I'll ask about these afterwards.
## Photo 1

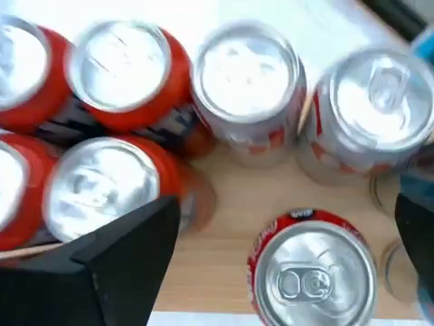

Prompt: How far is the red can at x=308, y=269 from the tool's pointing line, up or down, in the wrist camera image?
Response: 4.0 cm down

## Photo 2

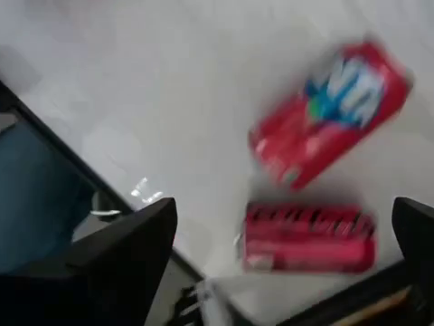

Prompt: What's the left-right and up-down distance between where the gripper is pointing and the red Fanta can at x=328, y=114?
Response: 3.8 cm to the right, 1.4 cm up

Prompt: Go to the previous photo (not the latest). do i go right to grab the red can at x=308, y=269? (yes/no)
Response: yes

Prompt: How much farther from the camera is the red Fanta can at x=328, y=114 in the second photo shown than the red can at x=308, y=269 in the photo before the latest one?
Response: 7.1 cm

